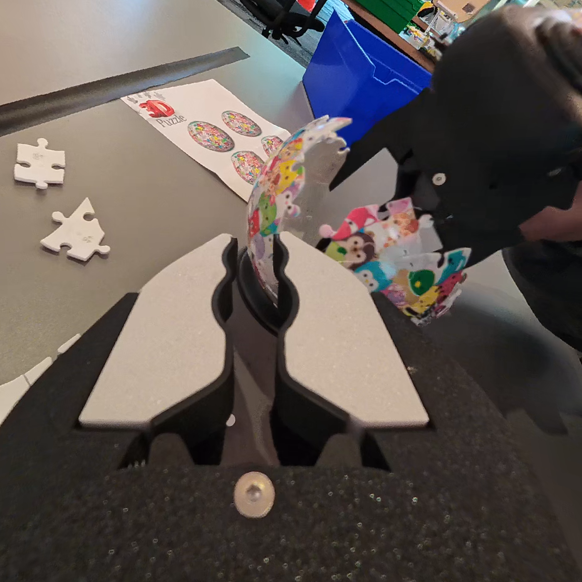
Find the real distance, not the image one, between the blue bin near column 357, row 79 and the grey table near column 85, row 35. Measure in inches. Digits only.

11.3

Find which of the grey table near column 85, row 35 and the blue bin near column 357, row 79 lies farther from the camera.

blue bin

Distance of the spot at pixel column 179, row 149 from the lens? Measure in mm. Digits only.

261

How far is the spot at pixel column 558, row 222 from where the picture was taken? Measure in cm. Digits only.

20.4

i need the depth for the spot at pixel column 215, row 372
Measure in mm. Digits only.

72

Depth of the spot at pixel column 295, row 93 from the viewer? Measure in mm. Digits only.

475

